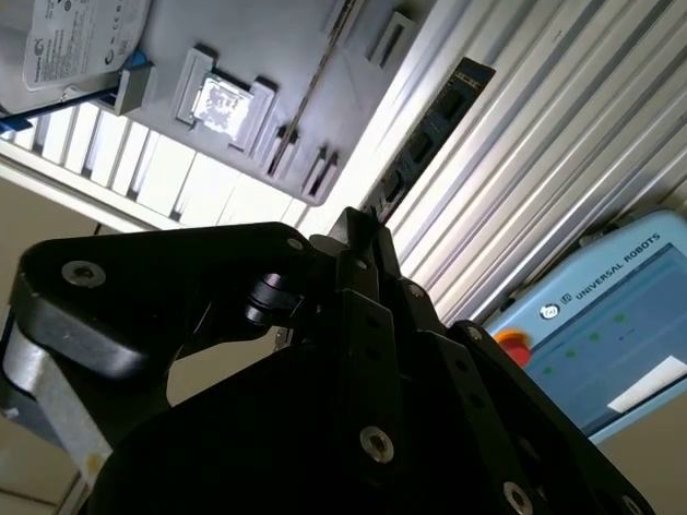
The spot at x=63, y=196 lies at roughly 367 millimetres from the camera.
Given the spot at x=55, y=196 and the spot at x=648, y=395, the farther one from the lens is the spot at x=648, y=395.
Depth-wise, the spot at x=592, y=199 exceeds the spot at x=216, y=86 by 61 millimetres.
The spot at x=627, y=167 lies at roughly 354 millimetres from the camera.
The spot at x=564, y=59 is at a depth of 312 millimetres.
